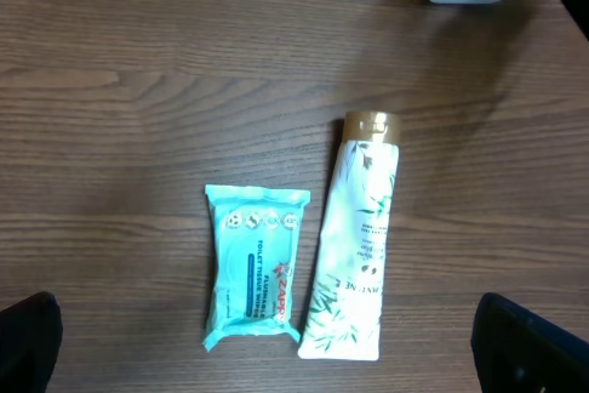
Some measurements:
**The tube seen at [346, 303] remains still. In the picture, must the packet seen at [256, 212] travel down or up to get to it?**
down

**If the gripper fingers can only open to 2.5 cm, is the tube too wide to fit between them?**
yes

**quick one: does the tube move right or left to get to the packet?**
left

